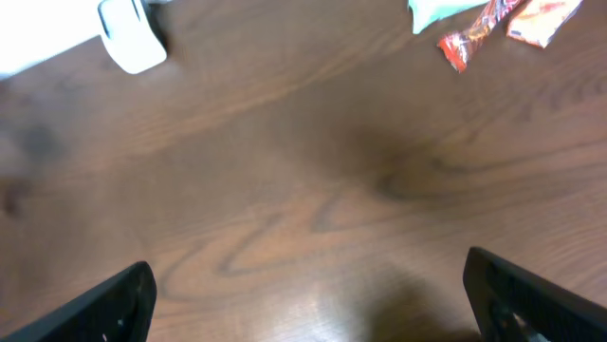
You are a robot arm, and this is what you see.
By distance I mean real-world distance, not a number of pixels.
Measured point to point, pixel x=255, y=154 and pixel x=587, y=265 are forty-one centimetres apart.
When pixel x=211, y=56 and pixel x=52, y=85 are compared by camera distance, the farther is pixel x=52, y=85.
As the crow flies, pixel x=74, y=275 to pixel x=211, y=56 is forty-two centimetres.
